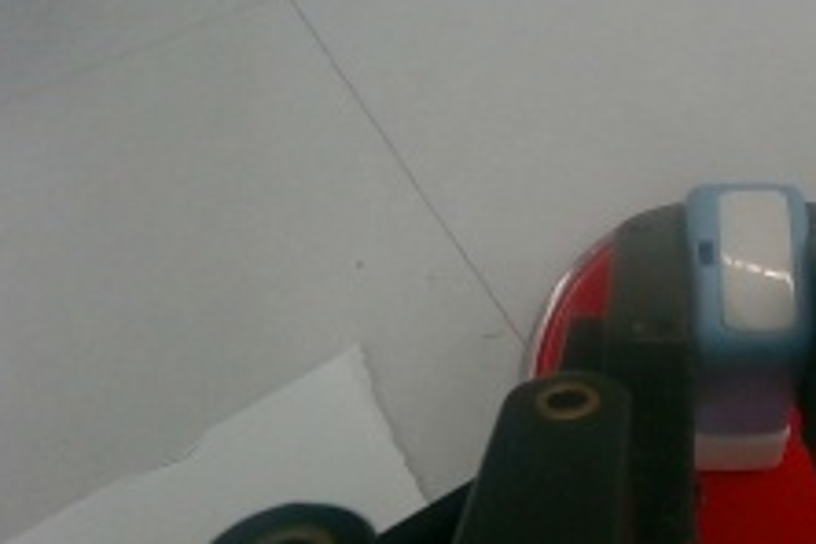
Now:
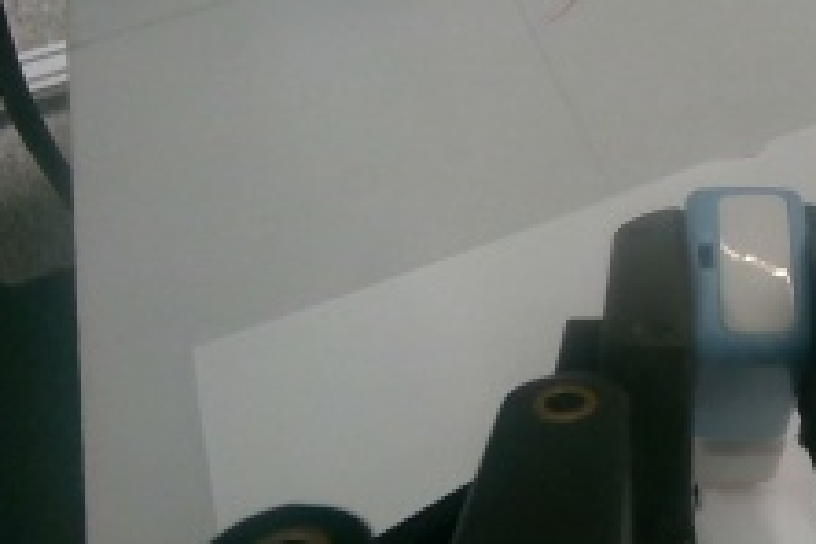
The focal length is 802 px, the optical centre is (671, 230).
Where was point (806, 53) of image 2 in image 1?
[275, 289]
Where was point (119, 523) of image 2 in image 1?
out of view
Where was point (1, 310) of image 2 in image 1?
out of view
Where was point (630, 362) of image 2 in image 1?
on the gripper
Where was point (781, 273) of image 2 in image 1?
moved
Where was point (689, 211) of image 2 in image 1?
moved
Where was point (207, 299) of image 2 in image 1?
out of view
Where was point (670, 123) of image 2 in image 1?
[78, 423]
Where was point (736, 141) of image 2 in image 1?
[162, 438]
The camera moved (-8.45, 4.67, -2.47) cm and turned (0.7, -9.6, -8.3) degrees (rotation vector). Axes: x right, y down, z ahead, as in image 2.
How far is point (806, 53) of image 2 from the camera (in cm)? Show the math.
Same point in image 1: (275, 289)
Lens distortion: small
Without the rotation = (275, 289) rotated by (-0.7, 9.6, 8.3) degrees = (426, 250)
Parallax in x = 426 - 806 = -380 px
Pixels from centre = 426 - 671 = -245 px
Depth = (focal length * move right - pixels from centre * move ahead) / parallax = (802 * (-8.45) - (-245) * (-2.47)) / (-380) = (-6776.9 - 605.15) / (-380) = -7382.05 / (-380) = 19.4 cm
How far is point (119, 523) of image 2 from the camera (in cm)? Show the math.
Same point in image 1: out of view, so can't triangulate
Estimated depth: about 13.5 cm
